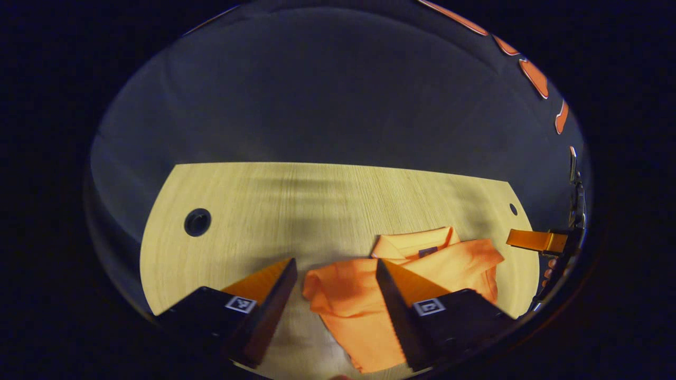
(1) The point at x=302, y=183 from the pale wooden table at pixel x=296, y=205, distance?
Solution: Best guess: 5.3 cm.
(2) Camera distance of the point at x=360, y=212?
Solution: About 28.8 cm.
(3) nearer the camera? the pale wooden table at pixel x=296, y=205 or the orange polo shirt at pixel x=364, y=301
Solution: That would be the orange polo shirt.
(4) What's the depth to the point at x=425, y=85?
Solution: The camera is 16.2 cm from the point at x=425, y=85.
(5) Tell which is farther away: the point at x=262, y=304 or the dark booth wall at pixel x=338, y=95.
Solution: The farther one is the dark booth wall at pixel x=338, y=95.
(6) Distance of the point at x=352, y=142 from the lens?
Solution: It's 28.1 cm away.
